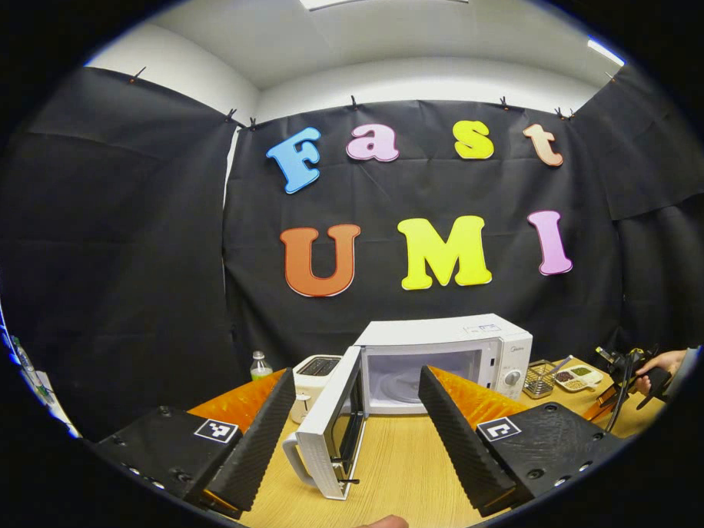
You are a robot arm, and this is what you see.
<question>Given 70 centimetres, is the small bottle at (257, 365) nearer the camera than that? Write 1 for yes and 0 for no.</question>
<answer>1</answer>
<question>Who is nearer to the camera, the white microwave at (446, 347) or the spot at pixel (180, 141)?</question>
<answer>the white microwave at (446, 347)</answer>
<question>i need the depth for the spot at pixel (157, 266)</question>
<answer>about 63.3 centimetres</answer>
<question>does the toaster at (316, 370) sit closer to the lens than the spot at pixel (407, 151) does
Write 1 for yes and 0 for no.</question>
<answer>1</answer>
